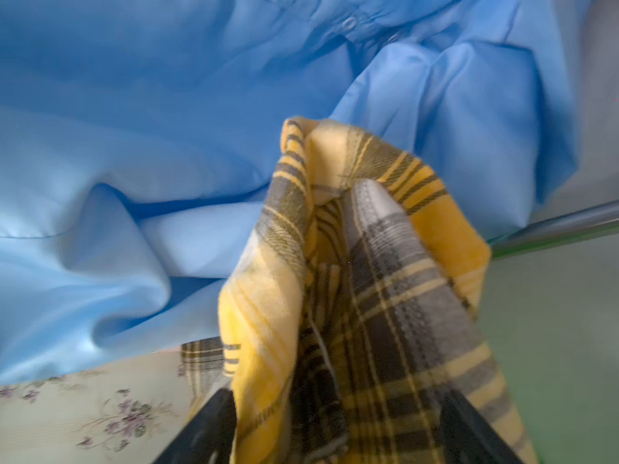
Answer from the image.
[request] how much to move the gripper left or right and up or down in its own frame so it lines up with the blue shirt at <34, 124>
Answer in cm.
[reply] 12.6 to the left; 7.1 up
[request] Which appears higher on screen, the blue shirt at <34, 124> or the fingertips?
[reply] the blue shirt at <34, 124>
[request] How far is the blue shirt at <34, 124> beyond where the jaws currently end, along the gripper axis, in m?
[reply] 0.067
